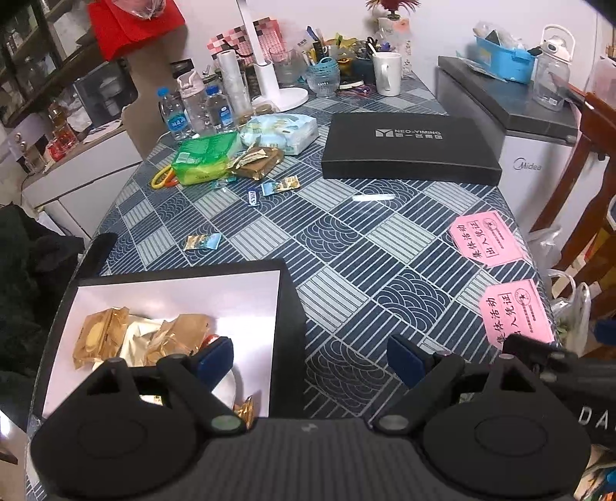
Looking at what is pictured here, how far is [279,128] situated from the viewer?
52.5cm

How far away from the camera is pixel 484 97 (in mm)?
542

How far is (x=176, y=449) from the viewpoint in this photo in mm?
47

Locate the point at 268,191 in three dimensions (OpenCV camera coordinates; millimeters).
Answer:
(-70, -136, 479)

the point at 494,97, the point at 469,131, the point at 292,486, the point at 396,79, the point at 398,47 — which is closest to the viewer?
the point at 292,486

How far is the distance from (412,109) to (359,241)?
0.464 m

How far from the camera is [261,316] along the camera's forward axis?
33.8cm

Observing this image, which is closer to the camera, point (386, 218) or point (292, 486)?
point (292, 486)

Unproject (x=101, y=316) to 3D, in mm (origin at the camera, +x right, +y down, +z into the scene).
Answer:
(-271, 61, 300)

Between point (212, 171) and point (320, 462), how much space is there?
55.2cm

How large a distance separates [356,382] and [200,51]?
120.0 centimetres

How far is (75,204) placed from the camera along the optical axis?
972 millimetres

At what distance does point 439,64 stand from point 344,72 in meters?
0.371

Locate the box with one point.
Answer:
(287, 308)

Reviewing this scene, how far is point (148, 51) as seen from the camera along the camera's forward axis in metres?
0.694

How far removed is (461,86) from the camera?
65.6 cm

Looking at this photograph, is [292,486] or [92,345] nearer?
[292,486]

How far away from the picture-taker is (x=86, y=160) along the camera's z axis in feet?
2.582
